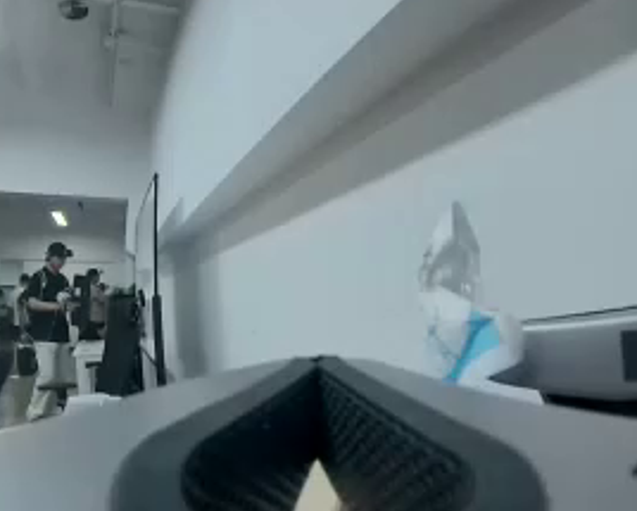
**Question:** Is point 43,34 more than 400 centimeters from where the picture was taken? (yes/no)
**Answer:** No.

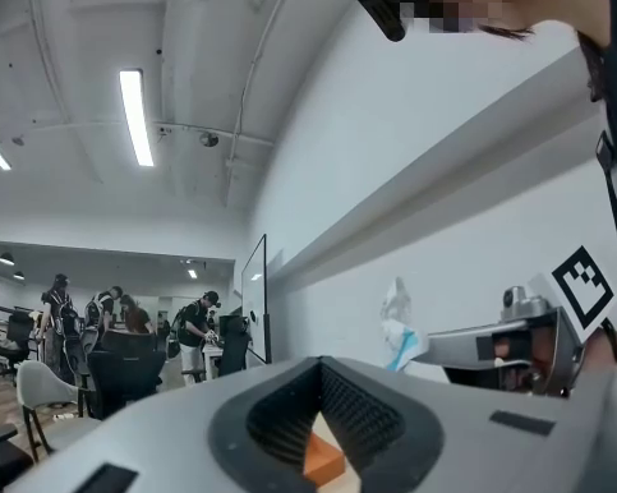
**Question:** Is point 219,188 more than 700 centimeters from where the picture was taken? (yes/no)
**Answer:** No.

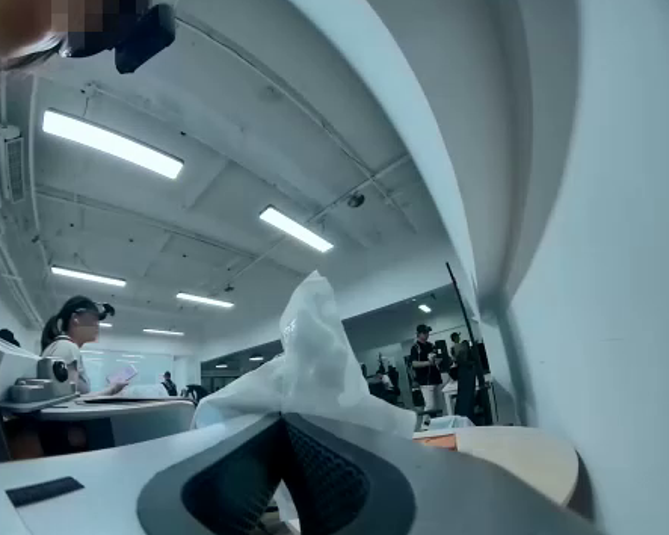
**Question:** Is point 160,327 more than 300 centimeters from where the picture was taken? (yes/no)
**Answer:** Yes.

